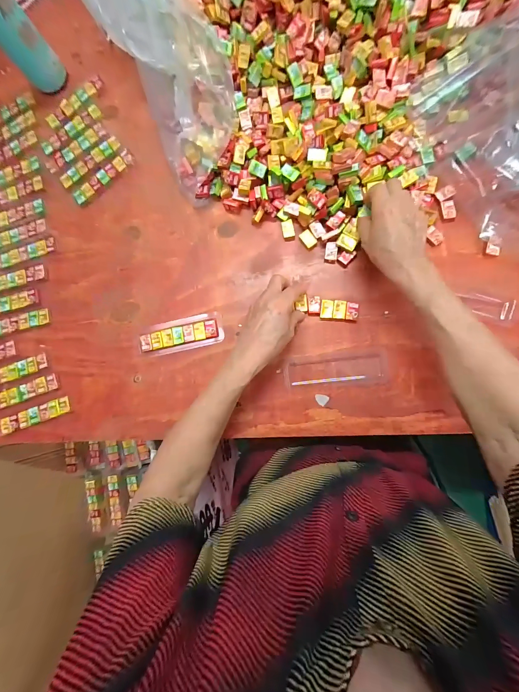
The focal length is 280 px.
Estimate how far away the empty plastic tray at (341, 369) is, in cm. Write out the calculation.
Opposite edges: (284, 372), (387, 366)
Actual size ~ 14.1 cm
Apparent size = sqrt((387 - 284)**2 + (372 - 366)**2) = 103 px
Depth = focal length * actual size / apparent size = 280 * 14.1 / 103 = 38.3 cm
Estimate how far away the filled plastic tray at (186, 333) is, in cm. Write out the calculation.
Opposite edges: (140, 346), (222, 327)
Actual size ~ 12.6 cm
Apparent size = sqrt((222 - 140)**2 + (346 - 327)**2) = 84 px
Depth = focal length * actual size / apparent size = 280 * 12.6 / 84 = 42.0 cm
